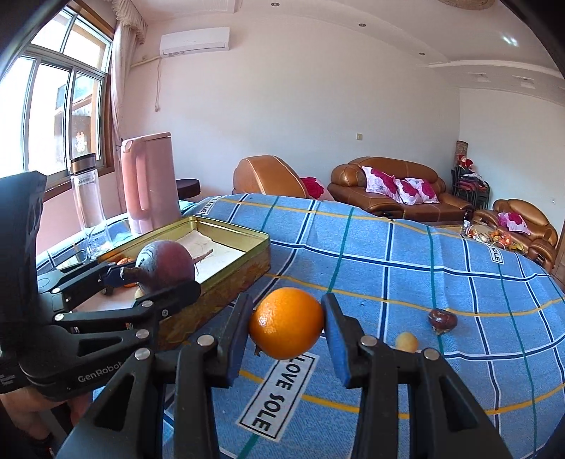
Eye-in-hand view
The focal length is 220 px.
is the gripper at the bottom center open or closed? Closed around a round fruit.
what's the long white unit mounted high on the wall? It's an air conditioner.
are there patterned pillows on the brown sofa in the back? Yes, there are pink and white pillows on it.
Which is further off, the blue plaid tablecloth located at (x=405, y=268) or the wrinkled dark-red fruit located at (x=442, y=319)? the blue plaid tablecloth
